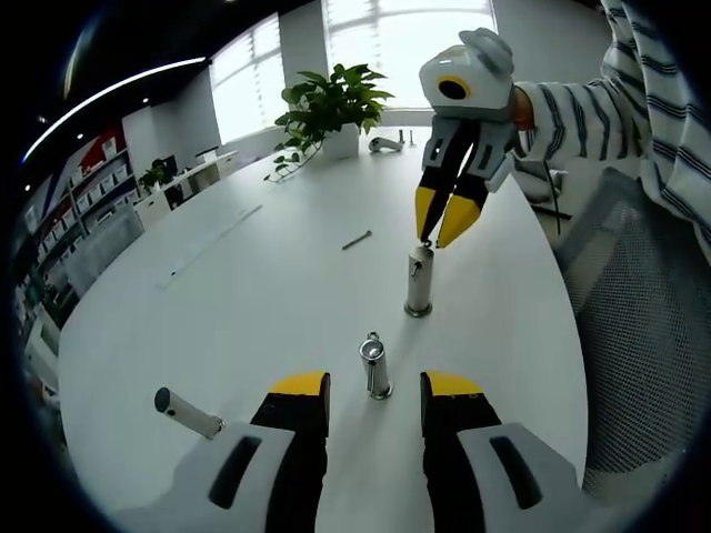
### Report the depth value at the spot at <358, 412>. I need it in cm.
15 cm, roughly.

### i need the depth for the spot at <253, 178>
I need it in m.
Depth: 0.74 m.

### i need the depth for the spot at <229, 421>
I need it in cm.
Around 14 cm.

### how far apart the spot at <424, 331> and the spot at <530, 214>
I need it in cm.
I get 33 cm.

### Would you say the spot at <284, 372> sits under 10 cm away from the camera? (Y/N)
N

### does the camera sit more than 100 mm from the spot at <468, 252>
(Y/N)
Y

